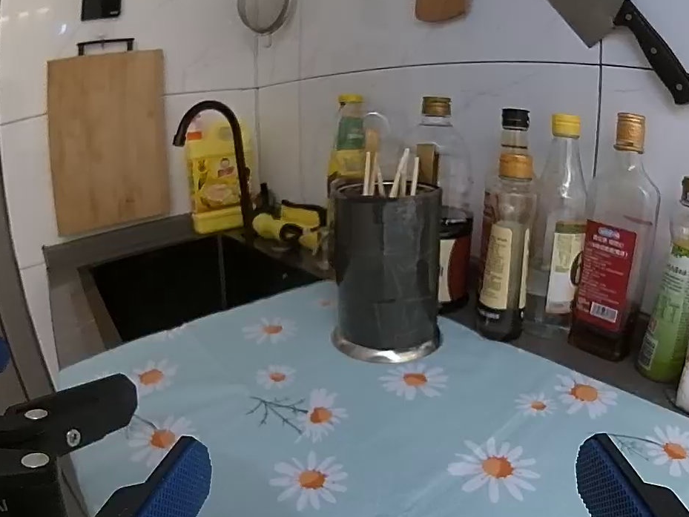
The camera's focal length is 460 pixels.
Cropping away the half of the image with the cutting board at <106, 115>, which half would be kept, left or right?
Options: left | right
right

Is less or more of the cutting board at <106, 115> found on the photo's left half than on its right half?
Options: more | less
more

